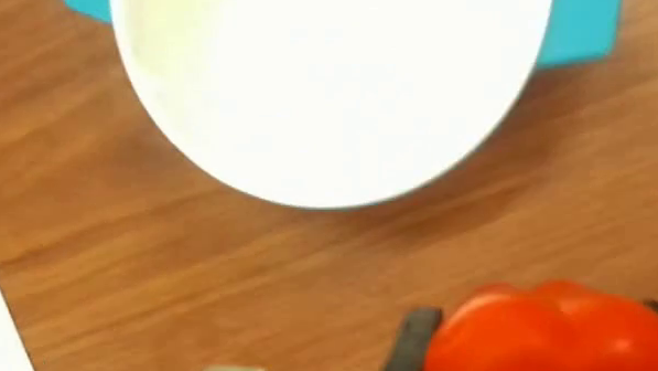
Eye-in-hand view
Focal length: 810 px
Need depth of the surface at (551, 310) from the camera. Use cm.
About 13.6 centimeters

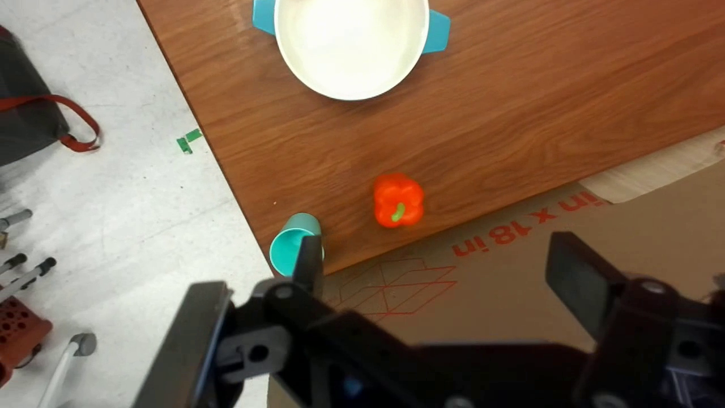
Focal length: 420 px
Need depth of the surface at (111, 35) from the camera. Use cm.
About 105.3 centimeters

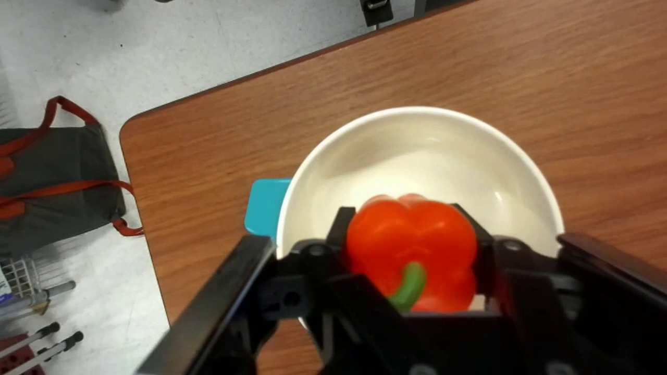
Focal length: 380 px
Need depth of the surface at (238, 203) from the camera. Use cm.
About 25.0 centimeters

